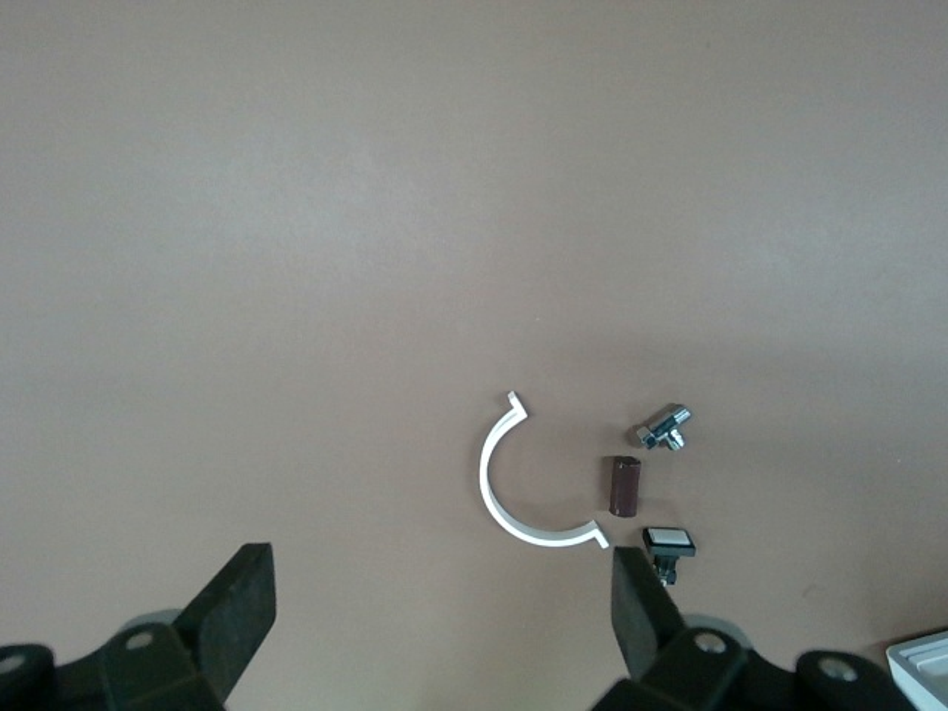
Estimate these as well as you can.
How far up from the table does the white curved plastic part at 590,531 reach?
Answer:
It stands 2 cm high.
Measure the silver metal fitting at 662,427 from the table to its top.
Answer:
It stands 2 cm high.
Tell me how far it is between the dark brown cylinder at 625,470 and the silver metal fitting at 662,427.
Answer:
~6 cm
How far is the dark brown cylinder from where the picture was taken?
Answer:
About 61 cm.
